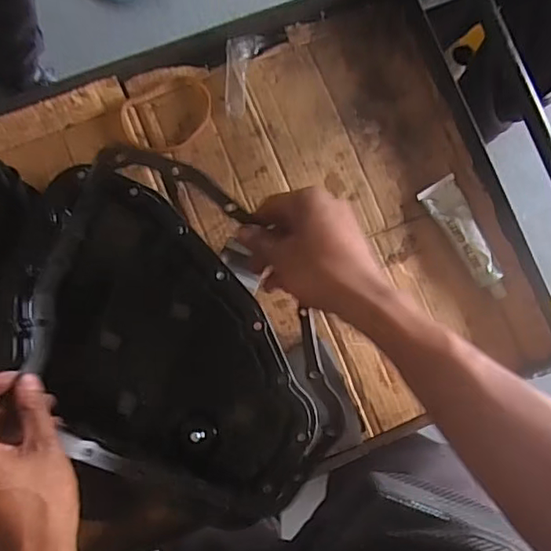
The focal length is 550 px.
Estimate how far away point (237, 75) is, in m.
0.597
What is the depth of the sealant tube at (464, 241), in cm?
59.7
